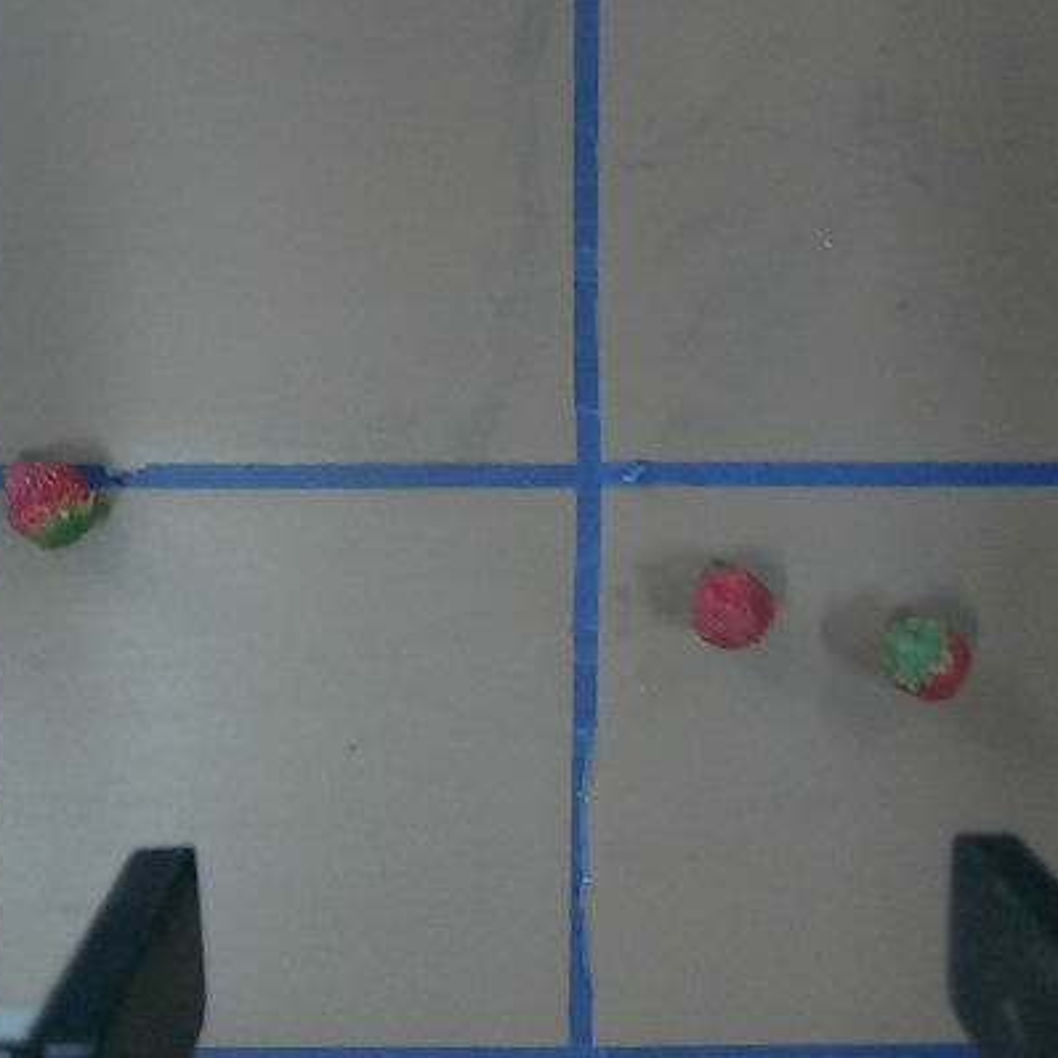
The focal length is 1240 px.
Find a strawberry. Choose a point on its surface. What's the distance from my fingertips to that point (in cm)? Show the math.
Where the fingertips would meet: pixel (567, 868), depth ≈ 16.0 cm
Strawberry: pixel (49, 498), depth ≈ 45.5 cm
Forward = object depth − fingertip depth = 45.5 − 16.0 = 29.5 cm
Right of the fingertips ≈ -16.9 cm
Down from the fingertips ≈ -3.0 cm
Total distance = √(forward² + right² + down²) = √(29.5² + (-16.9)² + (-3.0)²) = 34.1 cm
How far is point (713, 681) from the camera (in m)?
0.492
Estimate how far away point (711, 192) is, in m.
0.477
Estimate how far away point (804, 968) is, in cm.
50.0
